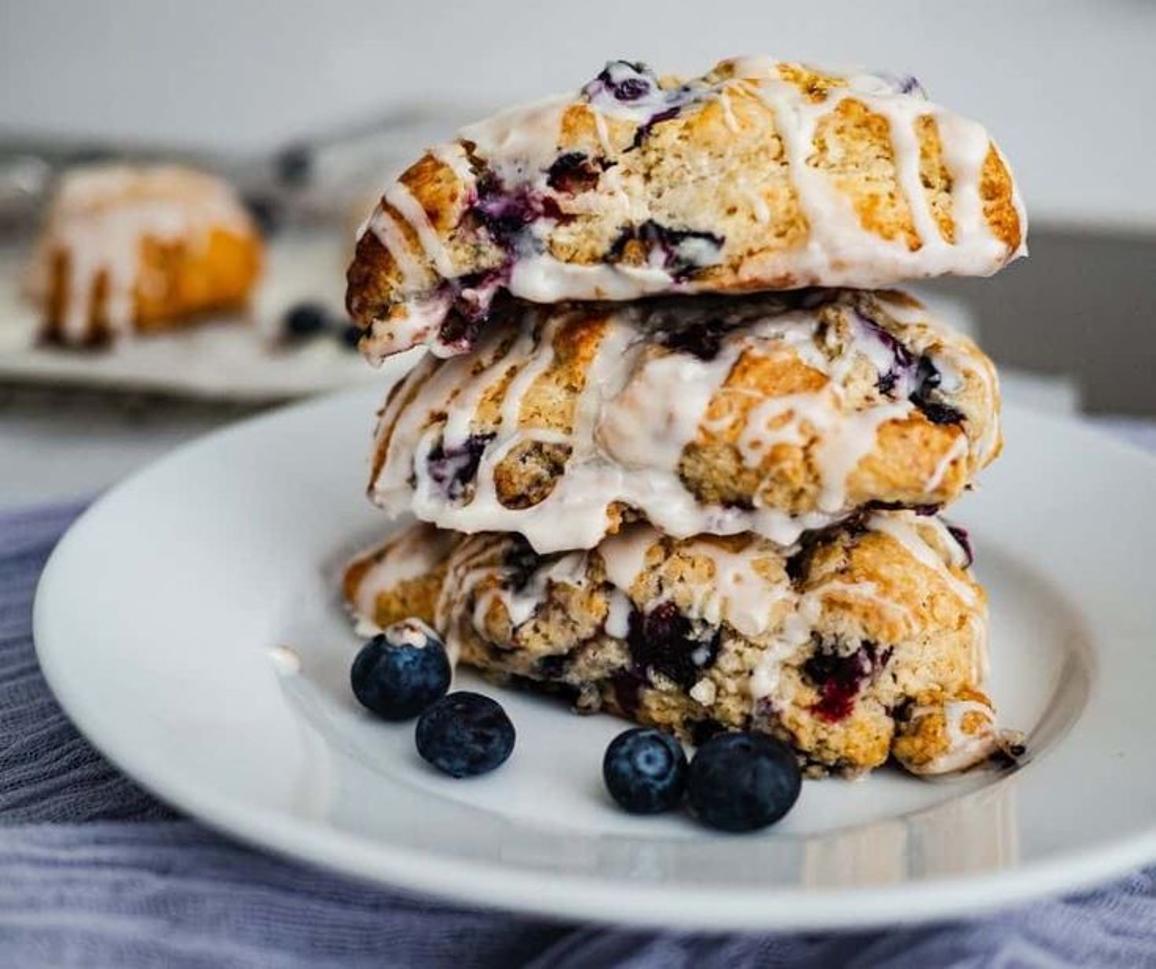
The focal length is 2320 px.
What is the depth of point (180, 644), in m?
0.36
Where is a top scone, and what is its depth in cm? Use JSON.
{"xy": [683, 200], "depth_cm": 33.8}
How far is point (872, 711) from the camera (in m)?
0.34
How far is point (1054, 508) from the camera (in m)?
0.42
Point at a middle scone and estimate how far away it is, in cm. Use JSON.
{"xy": [691, 417], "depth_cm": 33.9}
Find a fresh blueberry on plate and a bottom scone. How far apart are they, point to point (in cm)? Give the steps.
Fresh blueberry on plate: at (743, 782), depth: about 31.7 cm
Bottom scone: at (722, 630), depth: about 35.1 cm
Difference in the image plane: about 1.9 cm
Depth difference = 35.1 - 31.7 = 3.4 cm
Total distance = sqrt(difference in the image plane^2 + depth difference^2) = sqrt(1.9^2 + 3.4^2) = 3.9 cm
